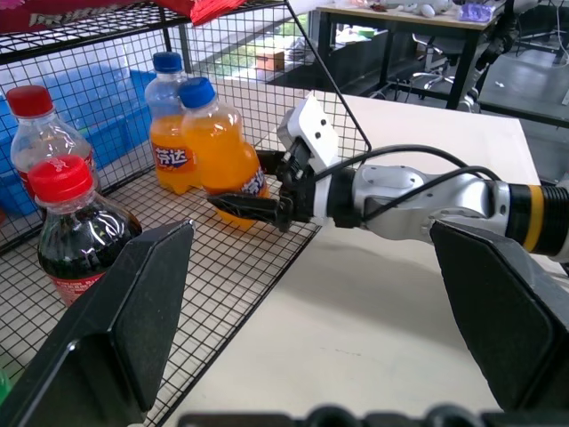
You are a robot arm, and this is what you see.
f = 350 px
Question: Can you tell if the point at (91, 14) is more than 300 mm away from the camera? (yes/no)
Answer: no

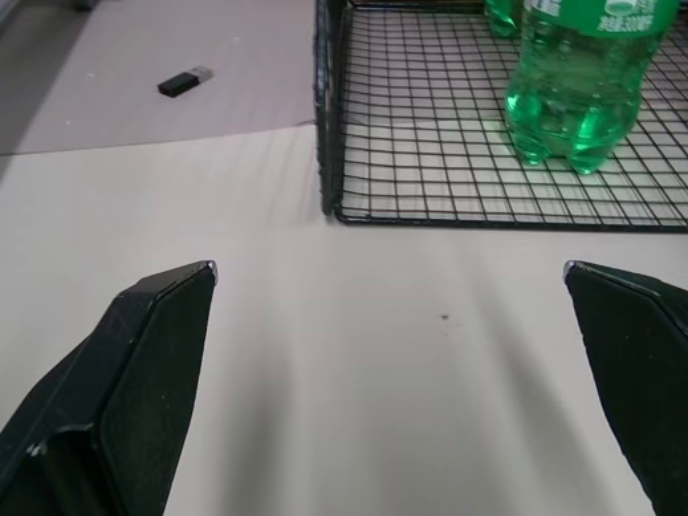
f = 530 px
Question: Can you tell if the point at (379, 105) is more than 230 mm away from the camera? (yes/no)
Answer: yes

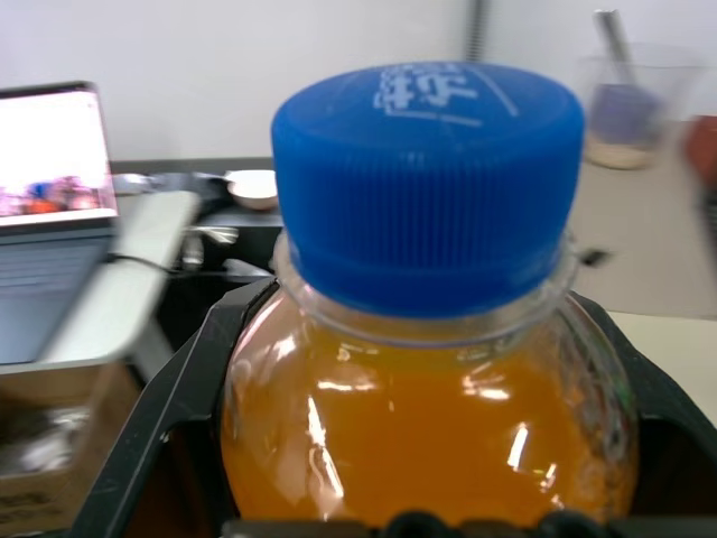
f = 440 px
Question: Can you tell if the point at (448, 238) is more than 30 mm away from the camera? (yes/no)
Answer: yes

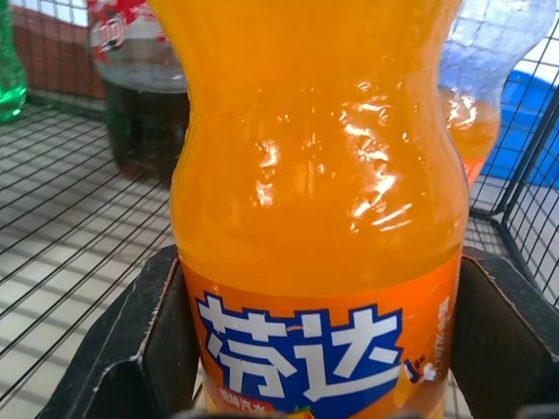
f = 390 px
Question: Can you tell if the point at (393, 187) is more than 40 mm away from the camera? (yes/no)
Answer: yes

